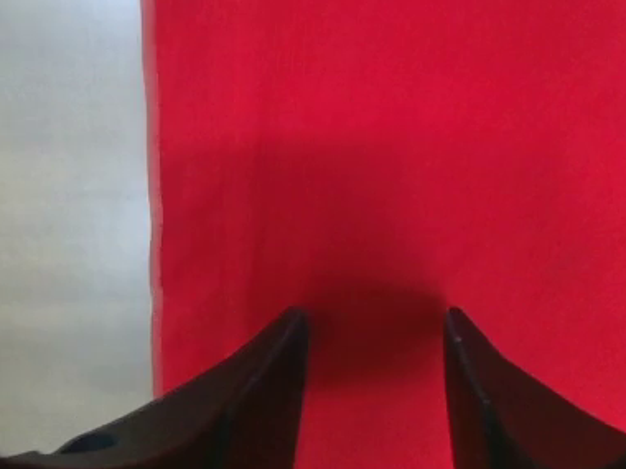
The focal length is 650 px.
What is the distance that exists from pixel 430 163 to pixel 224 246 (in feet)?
0.16

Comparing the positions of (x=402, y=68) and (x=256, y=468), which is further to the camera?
(x=402, y=68)

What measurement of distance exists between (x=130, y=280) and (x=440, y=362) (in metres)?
0.07

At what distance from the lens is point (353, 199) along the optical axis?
141 mm

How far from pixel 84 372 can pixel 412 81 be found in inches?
4.10

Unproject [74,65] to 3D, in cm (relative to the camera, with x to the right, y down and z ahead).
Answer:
(-4.7, -3.4, 13.6)

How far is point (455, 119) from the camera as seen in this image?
134 mm

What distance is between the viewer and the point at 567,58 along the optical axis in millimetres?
128

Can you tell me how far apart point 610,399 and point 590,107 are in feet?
0.24

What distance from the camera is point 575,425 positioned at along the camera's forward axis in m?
0.08

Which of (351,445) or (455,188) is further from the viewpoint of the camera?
(351,445)

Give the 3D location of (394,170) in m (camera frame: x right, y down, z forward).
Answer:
(0.018, -0.014, 0.138)

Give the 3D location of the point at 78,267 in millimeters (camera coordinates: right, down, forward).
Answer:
(-52, 7, 153)

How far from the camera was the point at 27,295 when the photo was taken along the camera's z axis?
0.512 ft

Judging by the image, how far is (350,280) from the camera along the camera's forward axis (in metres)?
0.15

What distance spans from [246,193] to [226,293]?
0.03 meters

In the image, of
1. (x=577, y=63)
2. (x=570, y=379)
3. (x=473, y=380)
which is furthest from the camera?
(x=570, y=379)

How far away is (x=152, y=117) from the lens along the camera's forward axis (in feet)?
0.46

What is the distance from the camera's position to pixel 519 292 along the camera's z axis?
14.6 cm

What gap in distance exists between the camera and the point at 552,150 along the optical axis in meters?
0.14

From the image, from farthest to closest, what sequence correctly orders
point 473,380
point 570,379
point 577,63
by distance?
point 570,379 → point 577,63 → point 473,380

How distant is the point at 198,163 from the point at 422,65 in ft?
0.17

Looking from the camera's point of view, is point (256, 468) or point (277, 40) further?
point (277, 40)
